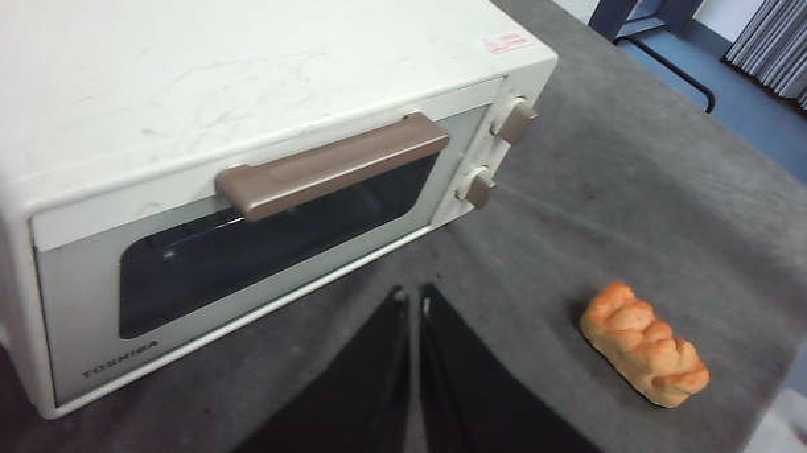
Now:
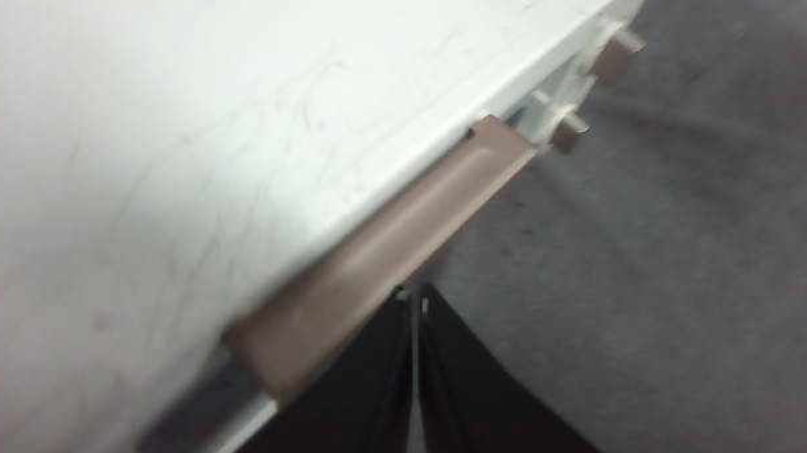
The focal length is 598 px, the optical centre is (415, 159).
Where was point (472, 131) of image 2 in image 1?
[407, 117]
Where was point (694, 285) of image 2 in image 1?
[571, 341]
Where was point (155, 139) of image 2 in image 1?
[197, 58]
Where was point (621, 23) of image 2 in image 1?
[524, 100]
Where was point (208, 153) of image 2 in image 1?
[230, 73]
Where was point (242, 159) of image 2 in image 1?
[252, 81]
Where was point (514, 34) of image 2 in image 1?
[444, 67]
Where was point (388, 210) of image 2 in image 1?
[341, 140]
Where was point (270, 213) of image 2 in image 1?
[264, 111]
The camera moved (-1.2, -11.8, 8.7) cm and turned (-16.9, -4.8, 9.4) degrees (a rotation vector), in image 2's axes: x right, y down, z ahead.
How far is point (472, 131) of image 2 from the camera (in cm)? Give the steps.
Match in image 1: (407, 117)
Lens distortion: small
With the camera's turn undone = (407, 117) rotated by (16.9, 4.8, -9.4) degrees = (436, -71)
Disparity in y = -71 - 131 = -202 px
Pixels from centre = -71 - 159 = -230 px
Depth = (focal length * move down - pixels from centre * move ahead) / disparity = (598 * (-11.8) - (-230) * 8.7) / (-202) = (-7056.4 - (-2001)) / (-202) = -5055.4 / (-202) = 25.0 cm
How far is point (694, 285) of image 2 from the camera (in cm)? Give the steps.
Match in image 1: (571, 341)
Lens distortion: small
With the camera's turn undone = (571, 341) rotated by (16.9, 4.8, -9.4) degrees = (632, 131)
Disparity in y = 131 - 285 = -154 px
Pixels from centre = 131 - 159 = -28 px
Depth = (focal length * move down - pixels from centre * move ahead) / disparity = (598 * (-11.8) - (-28) * 8.7) / (-154) = (-7056.4 - (-243.6)) / (-154) = -6812.8 / (-154) = 44.2 cm
